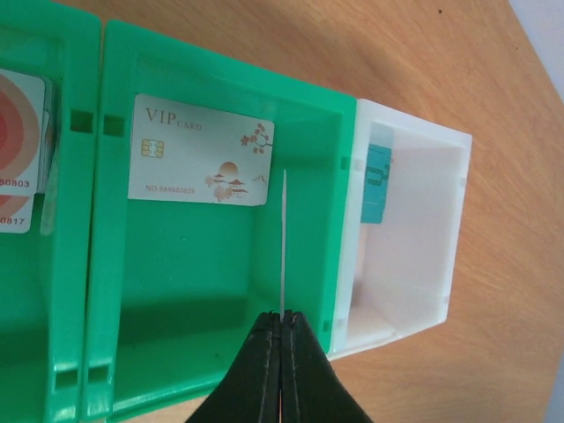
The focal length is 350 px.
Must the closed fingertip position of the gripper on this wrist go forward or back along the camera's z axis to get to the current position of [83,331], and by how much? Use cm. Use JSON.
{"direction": "forward", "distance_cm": 2.5}

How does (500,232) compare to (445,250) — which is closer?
(445,250)

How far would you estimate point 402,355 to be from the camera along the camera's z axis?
37.2cm

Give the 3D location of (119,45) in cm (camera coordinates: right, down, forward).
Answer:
(-5.4, -5.5, 11.5)

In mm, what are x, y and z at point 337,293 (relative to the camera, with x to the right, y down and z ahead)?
(32, 47, 190)

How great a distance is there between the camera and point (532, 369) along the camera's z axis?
605 millimetres

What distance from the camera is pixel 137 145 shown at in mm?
179

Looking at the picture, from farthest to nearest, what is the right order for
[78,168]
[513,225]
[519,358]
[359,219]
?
[519,358], [513,225], [359,219], [78,168]

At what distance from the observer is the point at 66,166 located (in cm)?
11.2

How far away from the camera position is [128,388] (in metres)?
0.17

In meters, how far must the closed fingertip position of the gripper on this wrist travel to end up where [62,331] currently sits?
0.08

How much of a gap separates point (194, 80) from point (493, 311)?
1.713ft

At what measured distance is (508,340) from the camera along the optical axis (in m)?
0.53

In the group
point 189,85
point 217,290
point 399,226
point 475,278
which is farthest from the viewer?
point 475,278

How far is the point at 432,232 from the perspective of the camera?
0.26m

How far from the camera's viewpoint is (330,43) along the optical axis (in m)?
0.26

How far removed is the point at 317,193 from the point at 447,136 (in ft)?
0.36

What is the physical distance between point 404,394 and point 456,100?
32.9 centimetres

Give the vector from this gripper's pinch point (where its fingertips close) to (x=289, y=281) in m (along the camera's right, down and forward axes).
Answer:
(0.006, 0.010, 0.113)

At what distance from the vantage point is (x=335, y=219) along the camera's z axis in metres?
0.18

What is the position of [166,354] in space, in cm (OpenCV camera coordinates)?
(-6.6, 8.6, 20.1)

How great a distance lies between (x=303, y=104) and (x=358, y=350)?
192 millimetres

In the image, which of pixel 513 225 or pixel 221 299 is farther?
pixel 513 225

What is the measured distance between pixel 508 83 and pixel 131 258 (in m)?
0.47

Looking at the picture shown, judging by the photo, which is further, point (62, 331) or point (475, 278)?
point (475, 278)

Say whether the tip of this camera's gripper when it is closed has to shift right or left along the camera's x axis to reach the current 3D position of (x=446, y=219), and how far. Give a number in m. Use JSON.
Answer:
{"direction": "right", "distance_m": 0.123}

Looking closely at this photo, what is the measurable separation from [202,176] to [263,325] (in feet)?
0.44
